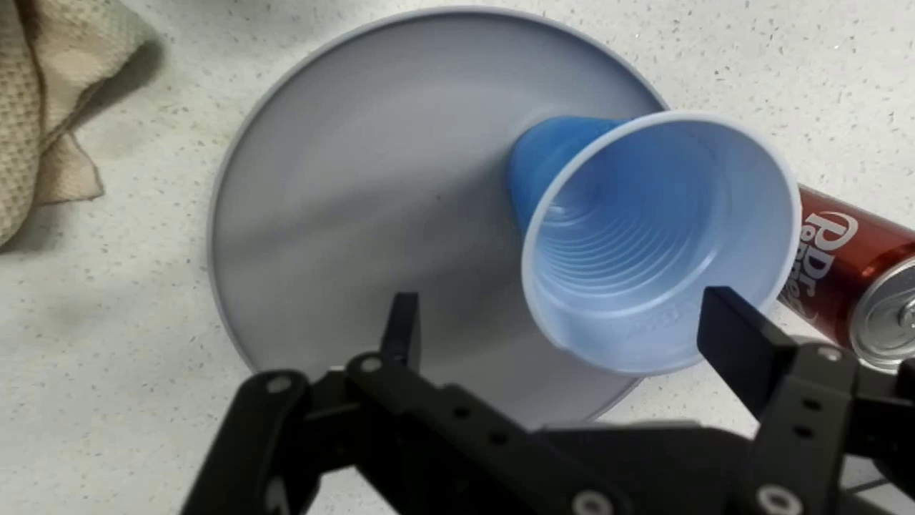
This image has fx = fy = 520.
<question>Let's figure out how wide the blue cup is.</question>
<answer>9.1 cm</answer>
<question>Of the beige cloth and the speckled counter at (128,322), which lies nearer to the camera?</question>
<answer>the beige cloth</answer>
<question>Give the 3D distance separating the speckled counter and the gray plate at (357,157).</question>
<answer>16.3 cm</answer>
